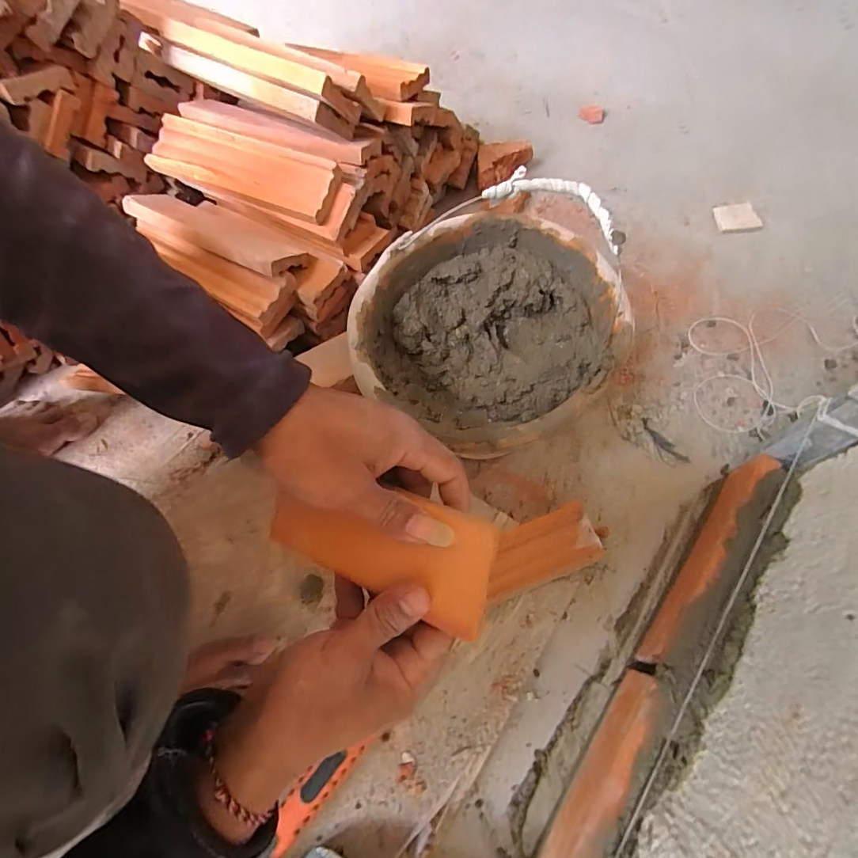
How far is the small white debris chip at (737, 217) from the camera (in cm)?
65.5
